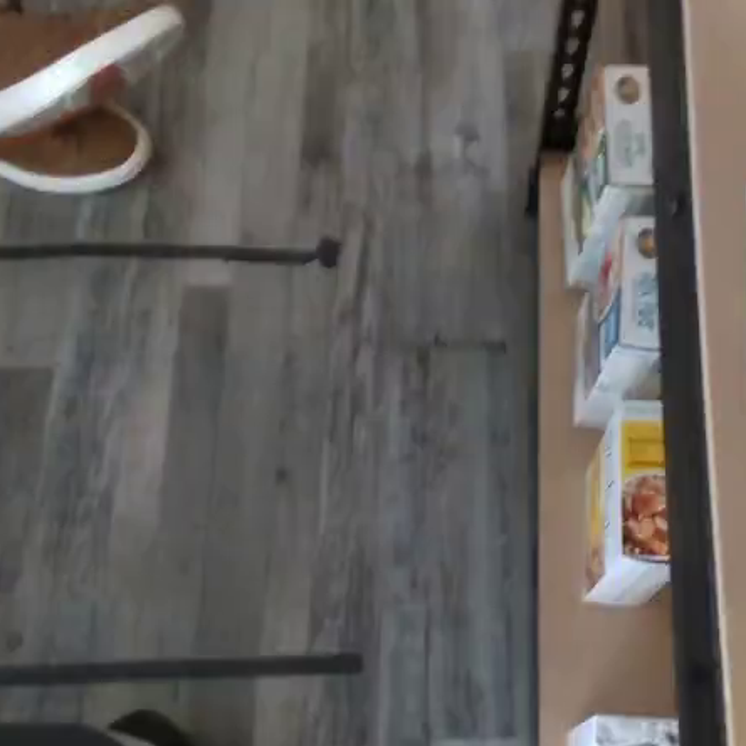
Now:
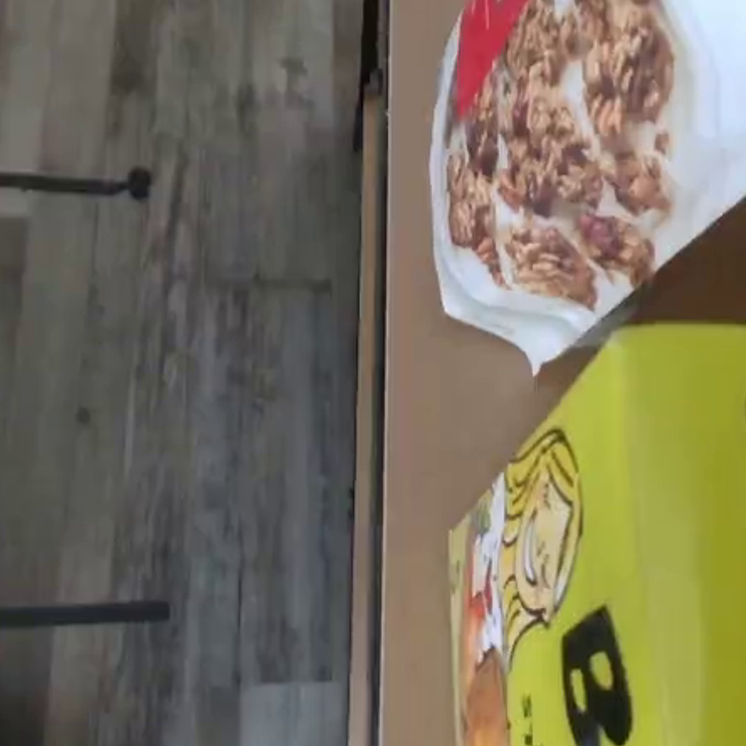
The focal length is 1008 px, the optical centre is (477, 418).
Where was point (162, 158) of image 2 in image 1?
[349, 227]
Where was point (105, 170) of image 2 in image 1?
[297, 240]
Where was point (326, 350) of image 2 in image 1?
[504, 410]
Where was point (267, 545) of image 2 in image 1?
[452, 600]
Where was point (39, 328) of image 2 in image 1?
[240, 391]
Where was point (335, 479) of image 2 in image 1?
[515, 536]
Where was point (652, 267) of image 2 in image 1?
out of view
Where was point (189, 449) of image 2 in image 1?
[377, 506]
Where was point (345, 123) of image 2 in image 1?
[518, 190]
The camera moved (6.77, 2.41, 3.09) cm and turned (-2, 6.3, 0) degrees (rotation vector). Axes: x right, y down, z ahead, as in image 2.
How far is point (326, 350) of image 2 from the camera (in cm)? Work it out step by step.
Same point in image 1: (504, 410)
Lens distortion: small
With the camera's turn undone = (504, 410) rotated by (2, -6.3, 0) degrees = (393, 375)
Disparity in x = 393 - 326 = 67 px
Pixels from centre = 393 - 477 = -84 px
Depth = (focal length * move right - pixels from centre * move ahead) / disparity = (1008 * 6.77 - (-84) * 3.09) / 67 = (6824.16 - (-259.56)) / 67 = 7083.72 / 67 = 105.7 cm
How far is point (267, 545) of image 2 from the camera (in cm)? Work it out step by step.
Same point in image 1: (452, 600)
Lens distortion: small
With the camera's turn undone = (452, 600) rotated by (2, -6.3, 0) degrees = (341, 565)
Disparity in x = 341 - 267 = 74 px
Pixels from centre = 341 - 477 = -136 px
Depth = (focal length * move right - pixels from centre * move ahead) / disparity = (1008 * 6.77 - (-136) * 3.09) / 74 = (6824.16 - (-420.24)) / 74 = 7244.4 / 74 = 97.9 cm
